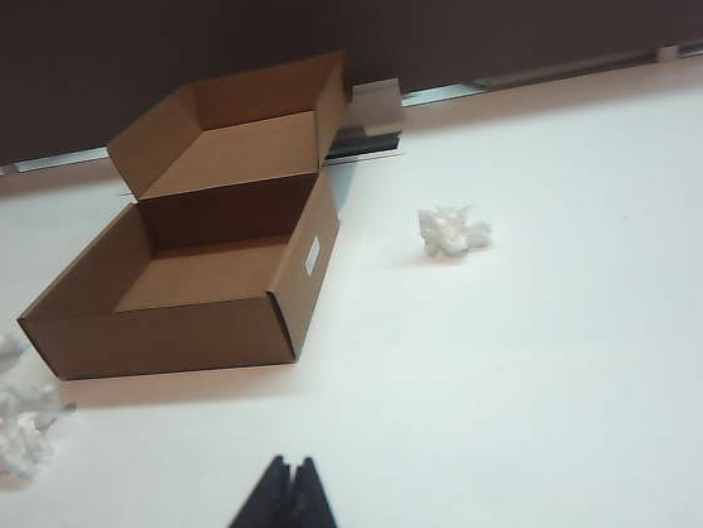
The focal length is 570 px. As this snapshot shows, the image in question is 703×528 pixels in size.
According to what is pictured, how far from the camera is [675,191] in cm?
46.8

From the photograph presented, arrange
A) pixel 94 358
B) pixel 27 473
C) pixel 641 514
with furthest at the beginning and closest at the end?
pixel 94 358, pixel 27 473, pixel 641 514

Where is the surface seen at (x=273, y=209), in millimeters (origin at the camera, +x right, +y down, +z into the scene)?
(-75, -53, 552)

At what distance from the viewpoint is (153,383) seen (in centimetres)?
42.6

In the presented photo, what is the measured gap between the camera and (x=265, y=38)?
2.436ft

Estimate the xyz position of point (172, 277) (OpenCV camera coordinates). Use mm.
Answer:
(-171, 13, 548)

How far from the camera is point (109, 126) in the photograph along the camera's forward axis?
0.880 m

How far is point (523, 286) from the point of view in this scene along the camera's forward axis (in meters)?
0.418

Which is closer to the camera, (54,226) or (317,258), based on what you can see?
(317,258)

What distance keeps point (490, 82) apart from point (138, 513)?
0.644 meters

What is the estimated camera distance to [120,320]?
406 millimetres

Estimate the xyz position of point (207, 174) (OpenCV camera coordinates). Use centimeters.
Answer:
(-14.7, -9.1, 58.5)

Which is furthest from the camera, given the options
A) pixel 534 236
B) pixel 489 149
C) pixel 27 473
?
pixel 489 149

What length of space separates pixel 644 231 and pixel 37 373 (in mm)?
494

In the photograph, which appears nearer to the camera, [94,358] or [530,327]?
[530,327]

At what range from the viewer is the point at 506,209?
50.8cm

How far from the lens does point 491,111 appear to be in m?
0.698

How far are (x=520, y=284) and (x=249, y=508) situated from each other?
1.191 ft

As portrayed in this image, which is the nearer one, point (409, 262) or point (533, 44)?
point (409, 262)

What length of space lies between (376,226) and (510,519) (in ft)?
1.009

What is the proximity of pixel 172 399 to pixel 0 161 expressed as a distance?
761 mm

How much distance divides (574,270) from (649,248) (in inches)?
2.22

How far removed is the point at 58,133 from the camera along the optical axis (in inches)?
35.53
